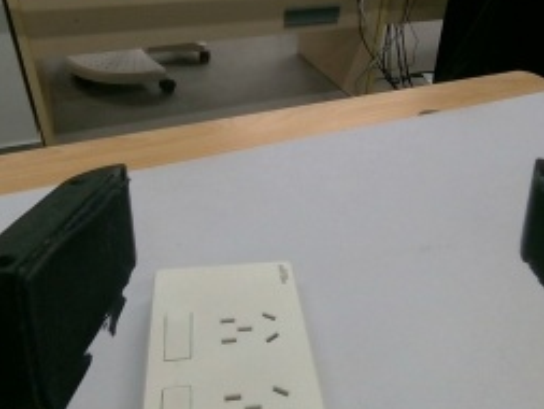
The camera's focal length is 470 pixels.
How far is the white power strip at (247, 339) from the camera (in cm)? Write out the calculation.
True size ≈ 8.2 cm
Endpoints: (151, 339), (306, 339)
Size in pixels = 306 − 151 = 155 px
Depth = focal length × true size ÷ size in pixels = 470 × 8.2 ÷ 155 = 24.9 cm
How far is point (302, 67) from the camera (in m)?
2.19
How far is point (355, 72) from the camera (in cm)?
191.8
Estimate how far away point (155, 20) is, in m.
1.38
